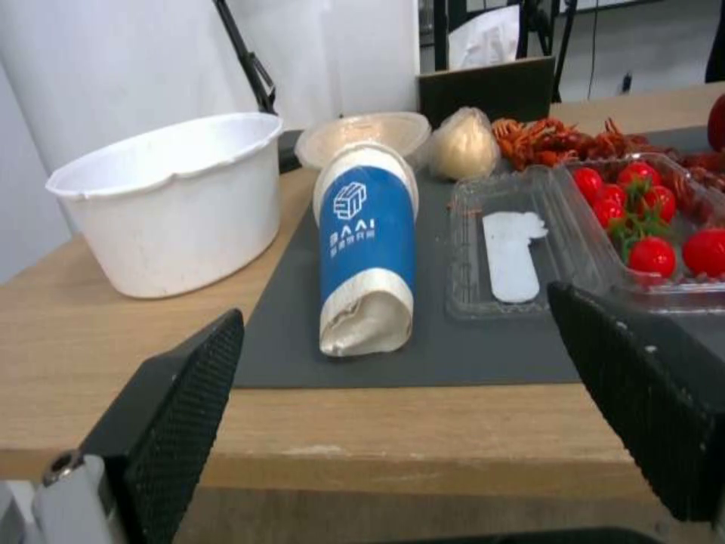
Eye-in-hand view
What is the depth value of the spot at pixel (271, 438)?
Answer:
8.7 inches from the camera.
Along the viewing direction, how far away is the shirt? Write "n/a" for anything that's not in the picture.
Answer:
n/a
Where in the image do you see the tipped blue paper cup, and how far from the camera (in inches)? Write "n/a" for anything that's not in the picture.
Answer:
(366, 246), 9.8 inches
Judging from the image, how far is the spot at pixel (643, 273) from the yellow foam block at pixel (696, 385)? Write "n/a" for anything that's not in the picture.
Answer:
n/a
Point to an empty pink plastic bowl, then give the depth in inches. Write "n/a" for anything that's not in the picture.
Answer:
n/a
